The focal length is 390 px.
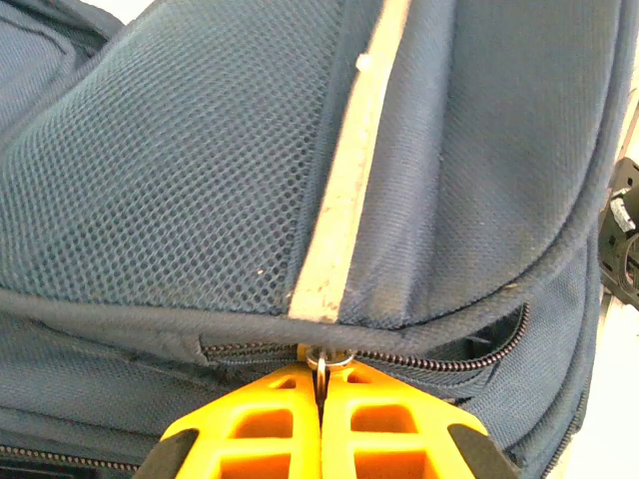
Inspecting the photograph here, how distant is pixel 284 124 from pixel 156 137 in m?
0.03

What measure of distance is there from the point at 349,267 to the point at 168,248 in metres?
0.04

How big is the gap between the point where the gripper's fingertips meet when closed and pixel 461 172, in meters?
0.06

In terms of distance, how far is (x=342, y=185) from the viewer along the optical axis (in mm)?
87

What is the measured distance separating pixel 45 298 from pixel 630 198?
16.89 inches

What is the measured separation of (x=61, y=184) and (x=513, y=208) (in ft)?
0.34

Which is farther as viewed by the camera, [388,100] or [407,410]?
[388,100]

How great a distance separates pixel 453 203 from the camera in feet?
0.31

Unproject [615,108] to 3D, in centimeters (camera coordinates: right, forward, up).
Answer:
(7.0, 9.1, 3.1)

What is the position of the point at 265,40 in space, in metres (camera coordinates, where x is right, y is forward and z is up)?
(-0.013, 0.103, 0.053)

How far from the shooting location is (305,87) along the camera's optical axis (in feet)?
0.32

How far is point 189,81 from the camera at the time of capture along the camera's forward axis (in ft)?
0.32

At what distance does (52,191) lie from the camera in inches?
3.42

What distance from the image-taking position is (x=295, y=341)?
7.6 cm

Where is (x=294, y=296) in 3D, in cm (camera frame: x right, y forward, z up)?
(-0.4, 7.9, -1.2)

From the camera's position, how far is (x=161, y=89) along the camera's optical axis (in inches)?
3.76

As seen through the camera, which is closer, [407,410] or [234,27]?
[407,410]

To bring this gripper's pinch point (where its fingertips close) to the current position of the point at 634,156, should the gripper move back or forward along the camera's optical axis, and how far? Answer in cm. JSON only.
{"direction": "forward", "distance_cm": 33.3}

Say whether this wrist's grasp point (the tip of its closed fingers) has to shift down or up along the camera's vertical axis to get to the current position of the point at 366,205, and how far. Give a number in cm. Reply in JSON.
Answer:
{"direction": "up", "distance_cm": 4.2}

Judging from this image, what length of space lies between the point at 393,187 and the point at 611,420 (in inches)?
11.49

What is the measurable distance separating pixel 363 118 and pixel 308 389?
0.202ft

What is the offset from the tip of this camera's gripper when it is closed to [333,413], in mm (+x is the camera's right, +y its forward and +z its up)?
(1, -27, 5)

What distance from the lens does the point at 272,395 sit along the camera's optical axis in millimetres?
74

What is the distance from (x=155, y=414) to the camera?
0.11 metres
